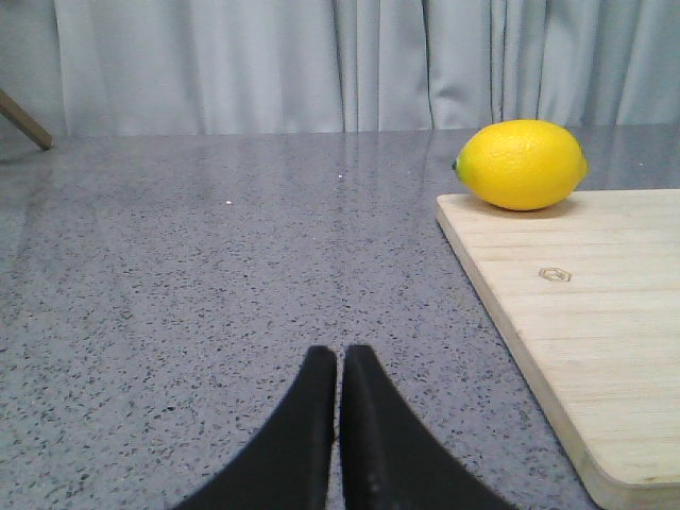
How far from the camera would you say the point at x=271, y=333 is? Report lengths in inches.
11.0 in.

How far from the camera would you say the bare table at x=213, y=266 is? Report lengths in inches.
13.9 in.

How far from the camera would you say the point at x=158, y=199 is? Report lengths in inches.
18.8 in.

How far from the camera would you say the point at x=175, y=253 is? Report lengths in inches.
14.6 in.

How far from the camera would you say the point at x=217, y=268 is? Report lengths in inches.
13.8 in.

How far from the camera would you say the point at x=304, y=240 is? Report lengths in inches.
15.3 in.

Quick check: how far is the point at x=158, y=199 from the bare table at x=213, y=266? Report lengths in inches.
Around 6.2 in, point to point.

